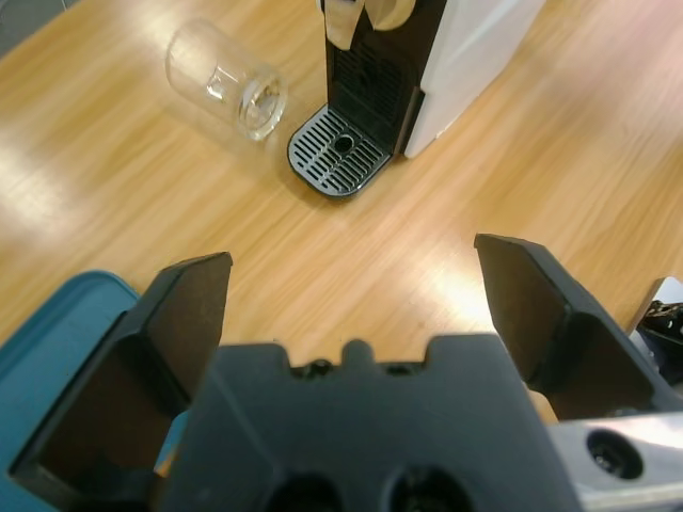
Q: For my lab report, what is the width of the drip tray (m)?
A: 0.082
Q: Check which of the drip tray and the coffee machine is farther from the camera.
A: drip tray
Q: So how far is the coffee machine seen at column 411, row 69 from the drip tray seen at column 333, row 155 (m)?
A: 0.108
